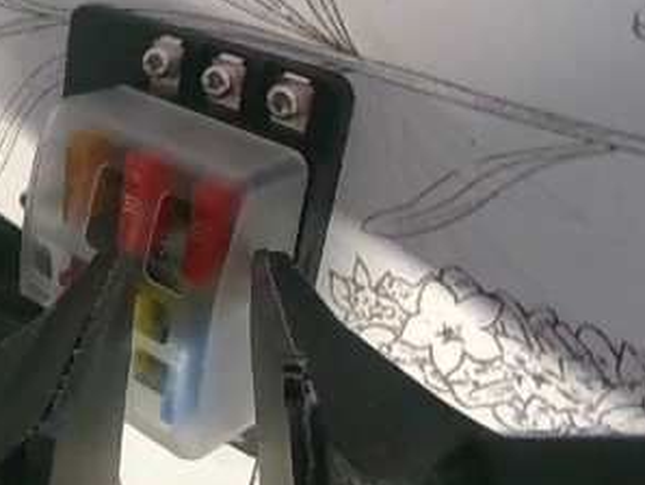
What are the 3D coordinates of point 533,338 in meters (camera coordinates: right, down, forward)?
(0.036, 0.016, 0.157)

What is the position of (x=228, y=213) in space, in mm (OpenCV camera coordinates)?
(-16, -5, 143)

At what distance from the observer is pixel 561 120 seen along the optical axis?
0.144 m

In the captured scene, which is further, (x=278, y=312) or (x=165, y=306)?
(x=165, y=306)

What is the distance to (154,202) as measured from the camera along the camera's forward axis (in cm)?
14.9

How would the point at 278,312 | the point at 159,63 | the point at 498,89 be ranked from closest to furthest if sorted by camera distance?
1. the point at 278,312
2. the point at 498,89
3. the point at 159,63

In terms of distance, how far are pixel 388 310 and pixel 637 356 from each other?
0.144 feet

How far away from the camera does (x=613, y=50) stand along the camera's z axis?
0.452 feet

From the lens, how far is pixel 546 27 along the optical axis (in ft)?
0.464

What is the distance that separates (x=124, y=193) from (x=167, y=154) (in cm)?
1.2

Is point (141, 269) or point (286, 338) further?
point (141, 269)

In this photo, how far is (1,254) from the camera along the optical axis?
0.167m

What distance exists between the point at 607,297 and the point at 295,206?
0.179 ft

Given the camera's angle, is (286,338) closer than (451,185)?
Yes

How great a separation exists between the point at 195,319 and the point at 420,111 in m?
0.055

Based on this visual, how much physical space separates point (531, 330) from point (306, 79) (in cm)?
6.0

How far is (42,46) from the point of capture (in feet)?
0.644

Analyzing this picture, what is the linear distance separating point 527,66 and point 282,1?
0.158 ft

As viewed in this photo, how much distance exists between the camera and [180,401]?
15.6 cm

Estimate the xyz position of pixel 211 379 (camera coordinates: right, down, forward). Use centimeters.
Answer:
(-2.0, 2.5, 15.6)

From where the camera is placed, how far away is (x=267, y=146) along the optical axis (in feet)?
0.513

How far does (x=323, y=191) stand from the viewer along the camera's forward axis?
0.163 m

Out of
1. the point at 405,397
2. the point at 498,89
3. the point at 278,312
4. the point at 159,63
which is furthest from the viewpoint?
the point at 159,63
